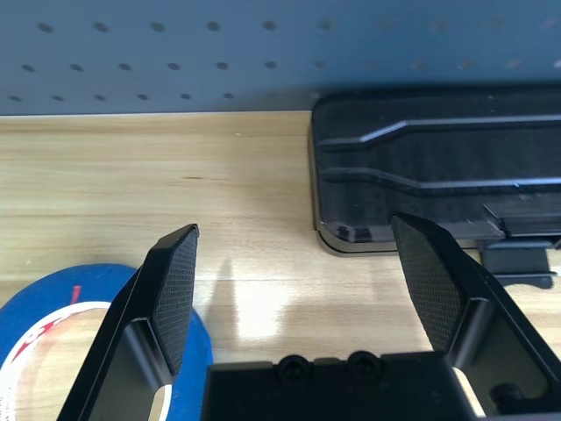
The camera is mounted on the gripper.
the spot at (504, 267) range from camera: 0.192 meters
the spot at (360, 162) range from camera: 0.188 meters
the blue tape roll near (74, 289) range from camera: 0.181 meters
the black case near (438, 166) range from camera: 0.186 meters
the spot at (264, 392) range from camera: 0.061 meters
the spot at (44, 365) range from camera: 0.176 meters
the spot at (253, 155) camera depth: 0.220 meters
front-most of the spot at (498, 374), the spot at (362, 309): The spot at (498, 374)
